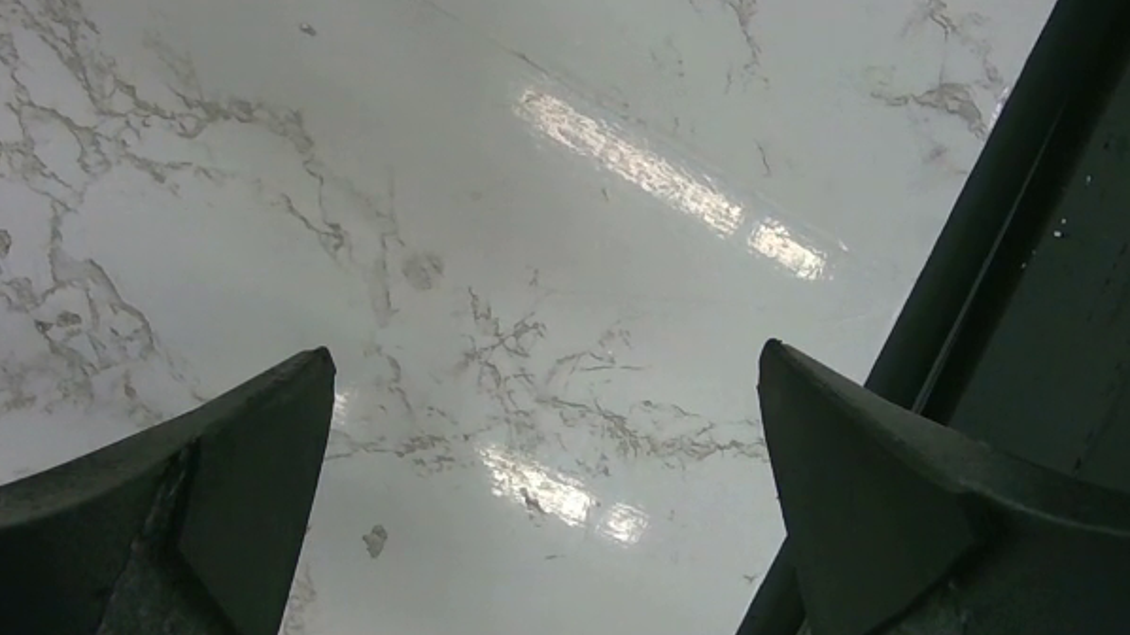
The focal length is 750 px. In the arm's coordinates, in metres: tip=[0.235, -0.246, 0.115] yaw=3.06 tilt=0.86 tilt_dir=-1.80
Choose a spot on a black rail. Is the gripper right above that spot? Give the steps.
Black rail: at (1051, 193)
Going straight down, the gripper lands at: (495, 317)
Error right in the image ≈ 0.224 m
Error up in the image ≈ 0.043 m
Image right, in the arm's axes = (cos(yaw), sin(yaw)) = (cos(3.06), sin(3.06)) = (-0.997, 0.082)
Image up, in the arm's axes = (-sin(yaw), cos(yaw)) = (-0.082, -0.997)
Move = error right × image right + error up × image up = 0.224 × (-0.997, 0.082) + 0.043 × (-0.082, -0.997) = (-0.227, -0.025) m
Goal = tip + move = (0.235, -0.246) + (-0.227, -0.025) = (0.008, -0.271) m
Distance to move = √((-0.227)² + (-0.025)²) = 0.228 m
Lined up (within 0.02 m)? 0.228 ≥ 0.02, so no
